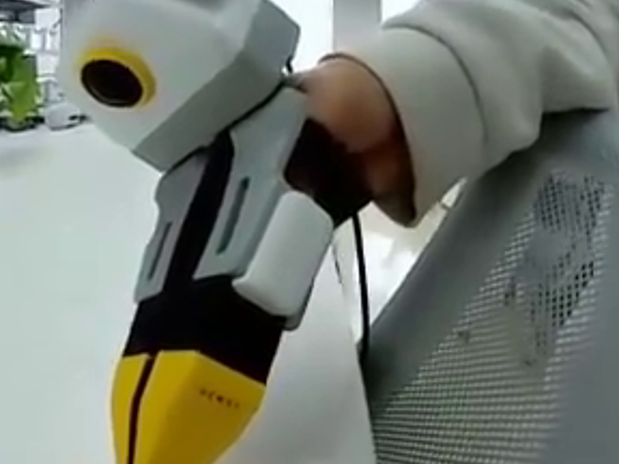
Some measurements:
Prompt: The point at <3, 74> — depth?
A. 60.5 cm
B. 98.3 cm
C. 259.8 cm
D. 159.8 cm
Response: A. 60.5 cm

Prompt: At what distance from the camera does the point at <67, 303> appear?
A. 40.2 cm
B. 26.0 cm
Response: B. 26.0 cm

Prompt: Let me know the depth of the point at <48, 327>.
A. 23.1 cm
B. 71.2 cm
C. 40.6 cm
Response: A. 23.1 cm

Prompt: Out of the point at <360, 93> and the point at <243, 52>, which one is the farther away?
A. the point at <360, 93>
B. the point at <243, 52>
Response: A. the point at <360, 93>

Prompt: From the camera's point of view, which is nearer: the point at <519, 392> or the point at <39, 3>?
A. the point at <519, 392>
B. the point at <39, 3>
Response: A. the point at <519, 392>

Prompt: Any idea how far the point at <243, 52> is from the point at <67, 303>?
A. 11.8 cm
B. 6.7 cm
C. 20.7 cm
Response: C. 20.7 cm

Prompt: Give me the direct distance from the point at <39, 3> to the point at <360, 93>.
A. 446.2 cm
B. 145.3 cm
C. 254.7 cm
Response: A. 446.2 cm

